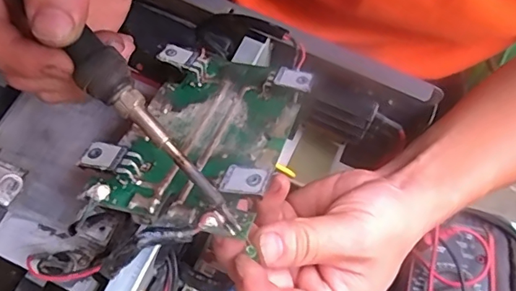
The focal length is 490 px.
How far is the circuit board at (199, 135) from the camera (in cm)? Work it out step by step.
Opposite edges: (80, 84), (283, 145)
Actual size: about 11.2 cm
Size in pixels = sqrt((283 - 80)^2 + (145 - 84)^2) = 212 px
Distance from the camera = focal length * actual size / size in pixels = 490 * 11.2 / 212 = 25.9 cm
